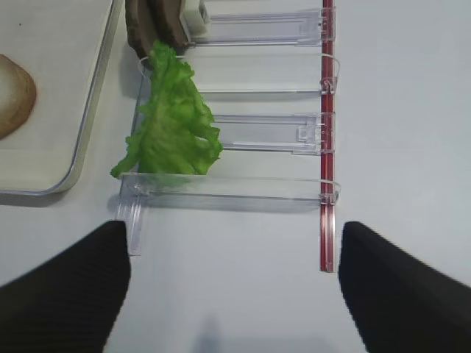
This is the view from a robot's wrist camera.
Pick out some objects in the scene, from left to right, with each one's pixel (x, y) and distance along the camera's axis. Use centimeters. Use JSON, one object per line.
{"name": "brown bread bun", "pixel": [18, 89], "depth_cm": 36.3}
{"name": "white tray", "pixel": [62, 45], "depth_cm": 39.8}
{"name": "green lettuce leaf", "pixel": [176, 134], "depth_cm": 28.4}
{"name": "white block", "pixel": [195, 17], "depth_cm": 34.9}

